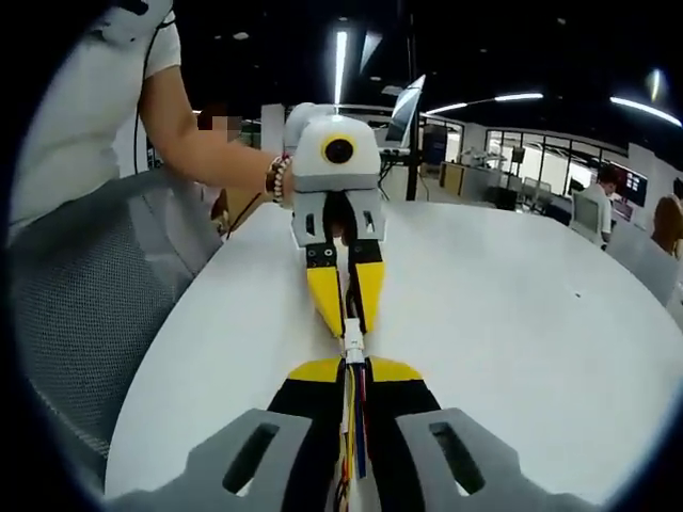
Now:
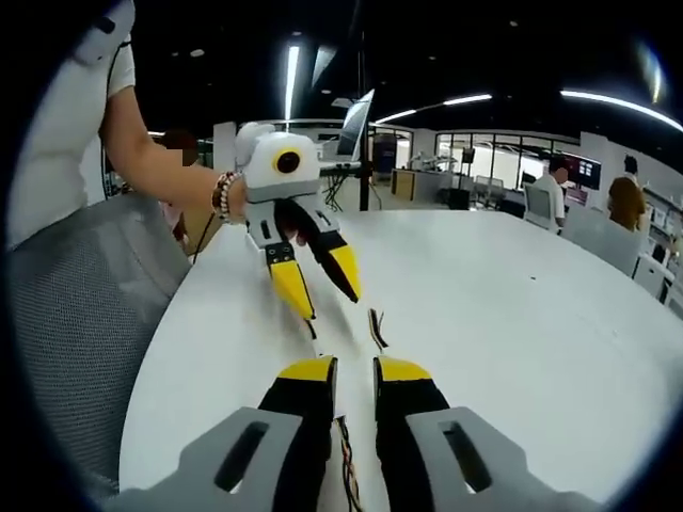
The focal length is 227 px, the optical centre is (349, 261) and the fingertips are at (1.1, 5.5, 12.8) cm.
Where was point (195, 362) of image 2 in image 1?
[209, 347]
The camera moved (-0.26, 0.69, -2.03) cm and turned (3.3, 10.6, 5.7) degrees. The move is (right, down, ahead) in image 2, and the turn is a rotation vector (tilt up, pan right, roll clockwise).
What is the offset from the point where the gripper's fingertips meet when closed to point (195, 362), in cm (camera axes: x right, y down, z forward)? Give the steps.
Match in image 1: (209, 347)
Lens distortion: too large to triangulate
Estimated depth ≈ 16.5 cm
Right of the camera ≈ -14.9 cm
Down from the camera ≈ 9.7 cm
Offset = (right, down, depth) - fingertips = (-14.9, 9.7, 16.5) - (1.1, 5.5, 12.8) = (-16.0, 4.2, 3.7) cm
Would closing now pinch that exact spot? no
